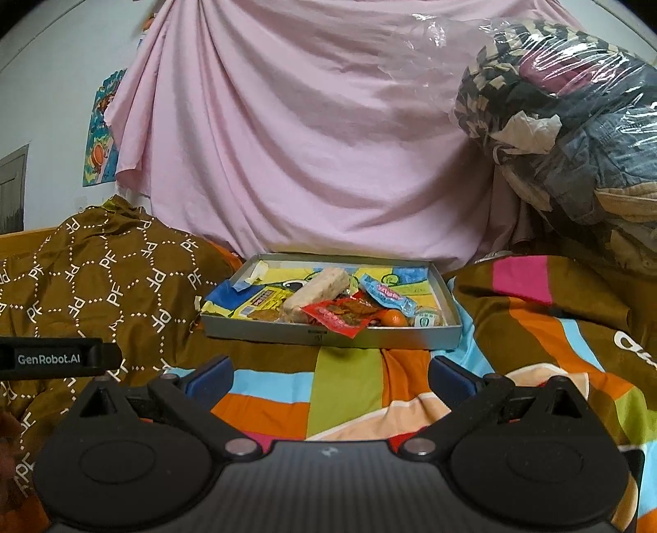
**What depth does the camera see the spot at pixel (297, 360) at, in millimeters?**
358mm.

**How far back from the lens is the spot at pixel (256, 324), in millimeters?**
377mm.

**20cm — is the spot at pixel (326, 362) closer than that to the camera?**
No.

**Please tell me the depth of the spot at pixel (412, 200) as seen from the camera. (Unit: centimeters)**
56.6cm.

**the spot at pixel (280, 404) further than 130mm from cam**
Yes.

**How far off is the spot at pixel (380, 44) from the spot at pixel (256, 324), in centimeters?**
62.2cm.

